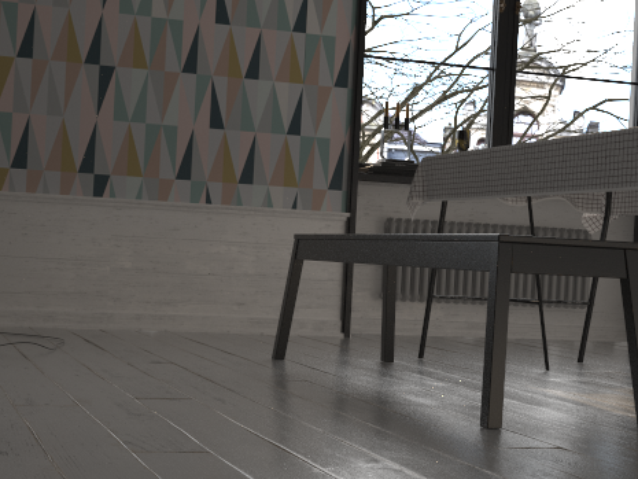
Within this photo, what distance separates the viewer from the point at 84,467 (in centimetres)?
206

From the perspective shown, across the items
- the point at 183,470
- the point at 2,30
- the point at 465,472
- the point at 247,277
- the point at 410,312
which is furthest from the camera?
the point at 410,312

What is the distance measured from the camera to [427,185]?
15.5ft

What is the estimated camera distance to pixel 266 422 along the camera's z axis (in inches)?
108

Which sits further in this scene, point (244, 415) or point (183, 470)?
point (244, 415)

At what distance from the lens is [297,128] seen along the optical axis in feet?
19.0

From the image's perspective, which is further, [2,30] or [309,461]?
[2,30]

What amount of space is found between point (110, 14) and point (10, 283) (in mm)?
1295

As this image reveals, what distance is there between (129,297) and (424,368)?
1.70 metres

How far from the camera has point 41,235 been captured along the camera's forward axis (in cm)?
537

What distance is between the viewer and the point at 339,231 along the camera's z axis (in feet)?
19.2

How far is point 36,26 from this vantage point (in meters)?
5.36

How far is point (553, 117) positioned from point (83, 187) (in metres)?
37.4

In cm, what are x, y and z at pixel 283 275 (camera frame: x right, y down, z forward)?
(-17, 17, 575)

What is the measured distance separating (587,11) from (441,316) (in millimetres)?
37430

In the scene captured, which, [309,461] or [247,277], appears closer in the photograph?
[309,461]

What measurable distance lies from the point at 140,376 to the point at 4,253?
78.2 inches

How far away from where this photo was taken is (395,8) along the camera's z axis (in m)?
39.5

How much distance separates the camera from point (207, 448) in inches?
92.6

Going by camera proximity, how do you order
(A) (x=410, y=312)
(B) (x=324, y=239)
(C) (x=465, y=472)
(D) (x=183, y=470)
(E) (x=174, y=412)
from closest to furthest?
1. (D) (x=183, y=470)
2. (C) (x=465, y=472)
3. (E) (x=174, y=412)
4. (B) (x=324, y=239)
5. (A) (x=410, y=312)

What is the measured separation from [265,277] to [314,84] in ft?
3.12

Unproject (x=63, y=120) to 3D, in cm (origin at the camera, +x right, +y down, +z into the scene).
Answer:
(-115, -54, 540)

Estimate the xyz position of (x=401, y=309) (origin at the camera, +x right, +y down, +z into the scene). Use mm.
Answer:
(421, 361, 6277)
